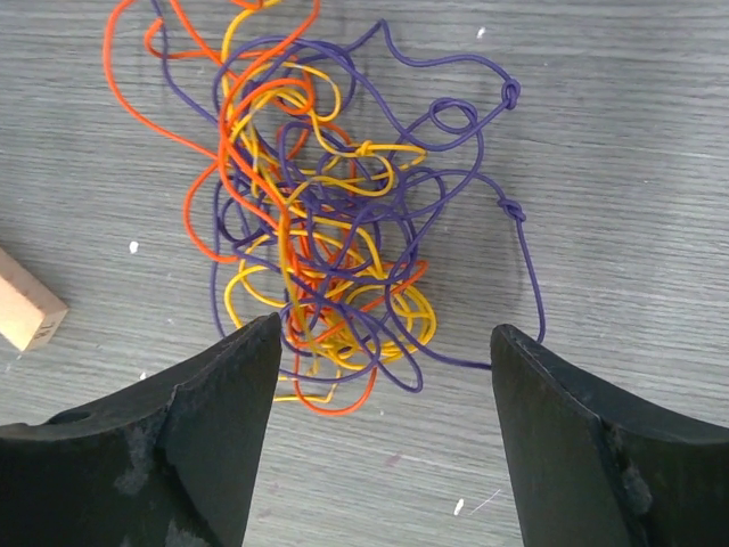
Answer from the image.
Prompt: Should the operator aim the camera further left or right to push the knot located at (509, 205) out of the frame sooner?
Response: left

Prompt: Gust hitting the knot on its outward-facing side: would it move left or right in the photo?
Response: left

